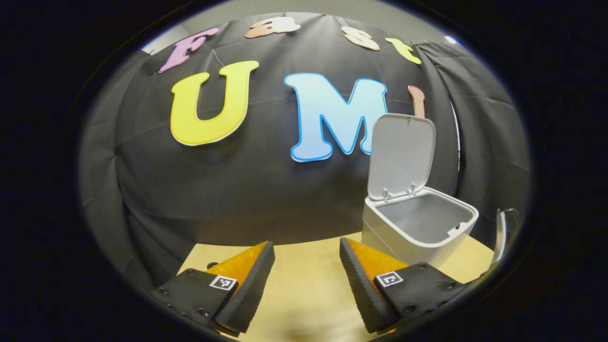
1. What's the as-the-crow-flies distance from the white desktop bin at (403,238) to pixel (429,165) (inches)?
11.5 in
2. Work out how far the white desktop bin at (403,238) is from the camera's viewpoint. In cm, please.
Somewhere near 16.6 cm.
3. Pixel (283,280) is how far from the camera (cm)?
35.2 cm or so.
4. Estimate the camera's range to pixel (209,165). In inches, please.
About 15.6 in.
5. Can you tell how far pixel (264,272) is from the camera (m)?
Close to 0.093 m.
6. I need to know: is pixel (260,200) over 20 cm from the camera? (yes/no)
yes
